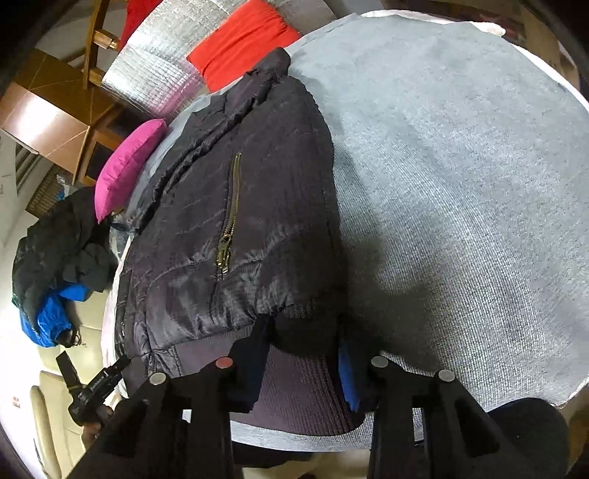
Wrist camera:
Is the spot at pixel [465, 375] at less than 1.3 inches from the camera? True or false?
false
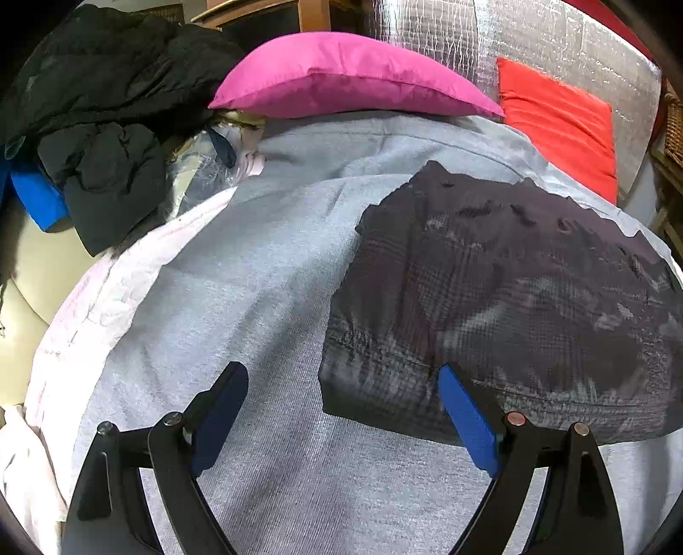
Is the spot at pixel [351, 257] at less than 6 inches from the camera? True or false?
false
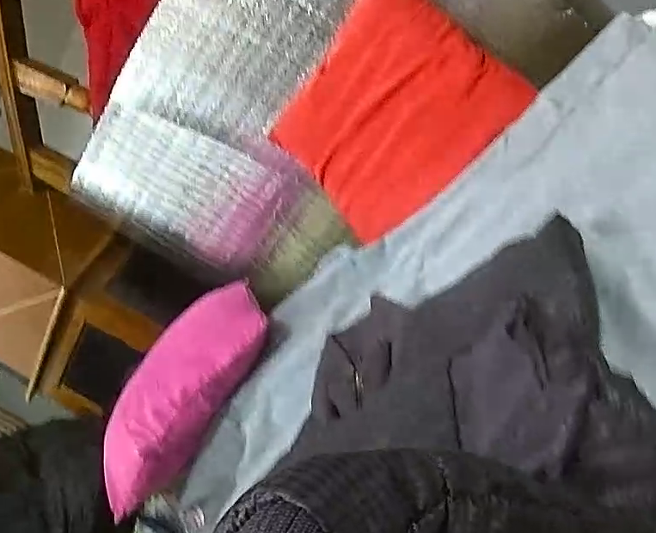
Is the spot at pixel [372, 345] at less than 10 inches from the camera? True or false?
false
